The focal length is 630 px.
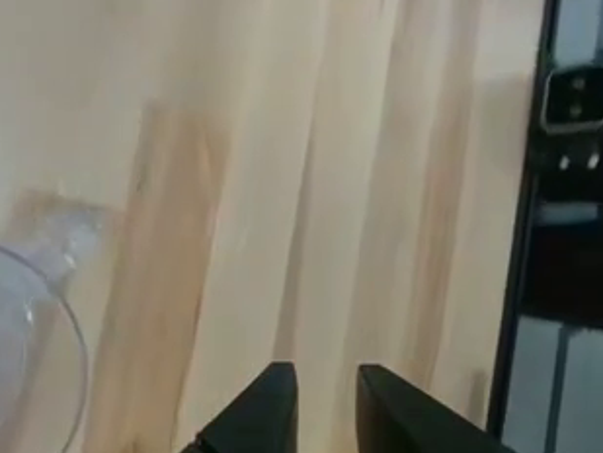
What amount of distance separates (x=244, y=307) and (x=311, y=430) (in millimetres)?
77

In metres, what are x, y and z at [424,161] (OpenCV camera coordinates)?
(0.071, -0.037, 0.374)

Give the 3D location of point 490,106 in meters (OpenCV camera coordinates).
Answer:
(0.121, -0.076, 0.418)

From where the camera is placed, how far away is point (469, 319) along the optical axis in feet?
1.321

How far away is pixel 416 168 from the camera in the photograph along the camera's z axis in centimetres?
37.0

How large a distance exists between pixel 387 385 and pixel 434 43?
32.1 centimetres

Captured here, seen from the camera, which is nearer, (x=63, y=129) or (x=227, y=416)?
(x=227, y=416)

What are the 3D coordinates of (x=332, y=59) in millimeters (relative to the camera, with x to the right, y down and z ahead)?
(15, -83, 328)

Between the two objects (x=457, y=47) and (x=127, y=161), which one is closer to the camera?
(x=127, y=161)

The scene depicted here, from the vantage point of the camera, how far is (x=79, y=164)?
0.790 feet

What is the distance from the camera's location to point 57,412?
0.763 feet

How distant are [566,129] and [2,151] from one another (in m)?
0.343

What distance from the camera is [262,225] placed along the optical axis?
29.8 cm

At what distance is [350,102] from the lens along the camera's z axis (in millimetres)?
335

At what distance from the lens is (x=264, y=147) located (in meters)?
0.299

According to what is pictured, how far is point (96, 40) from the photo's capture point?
246mm

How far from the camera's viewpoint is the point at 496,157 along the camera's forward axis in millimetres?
421

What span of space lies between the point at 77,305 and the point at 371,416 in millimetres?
177

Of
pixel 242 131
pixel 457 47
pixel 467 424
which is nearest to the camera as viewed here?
pixel 467 424

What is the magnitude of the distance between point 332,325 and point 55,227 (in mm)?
151

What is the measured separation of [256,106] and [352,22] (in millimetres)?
79

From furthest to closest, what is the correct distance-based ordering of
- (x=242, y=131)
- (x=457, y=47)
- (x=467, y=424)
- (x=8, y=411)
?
(x=457, y=47) > (x=242, y=131) > (x=8, y=411) > (x=467, y=424)

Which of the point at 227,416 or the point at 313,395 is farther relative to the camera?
the point at 313,395
